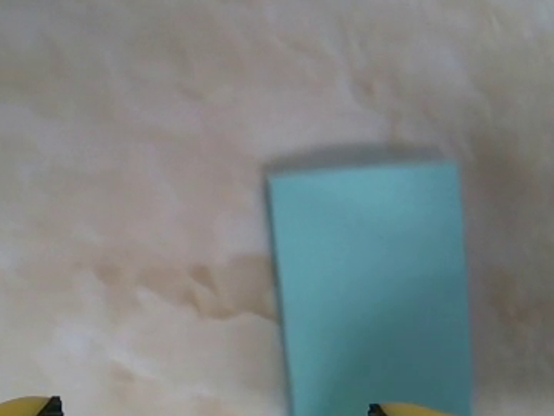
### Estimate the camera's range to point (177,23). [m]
0.232 m.

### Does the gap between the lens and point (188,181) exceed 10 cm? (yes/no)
Yes.

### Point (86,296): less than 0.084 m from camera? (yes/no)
No.

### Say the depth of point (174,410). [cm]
22.2 cm.

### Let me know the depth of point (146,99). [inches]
8.8 in.

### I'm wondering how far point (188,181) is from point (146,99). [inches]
1.4 in.

